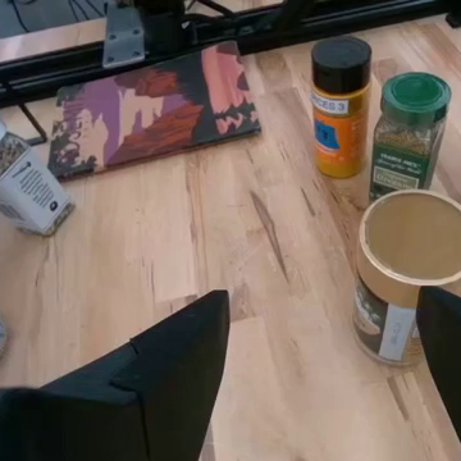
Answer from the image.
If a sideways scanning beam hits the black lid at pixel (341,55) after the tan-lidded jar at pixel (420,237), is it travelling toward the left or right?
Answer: left
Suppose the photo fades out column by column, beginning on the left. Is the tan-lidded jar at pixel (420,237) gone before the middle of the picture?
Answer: no
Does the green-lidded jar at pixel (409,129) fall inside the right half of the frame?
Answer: yes
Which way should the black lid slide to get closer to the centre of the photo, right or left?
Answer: left
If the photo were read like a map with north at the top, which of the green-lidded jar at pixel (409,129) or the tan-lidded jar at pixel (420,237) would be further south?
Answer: the tan-lidded jar
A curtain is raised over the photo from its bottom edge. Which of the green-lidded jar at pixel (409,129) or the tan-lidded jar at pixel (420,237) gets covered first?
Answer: the tan-lidded jar
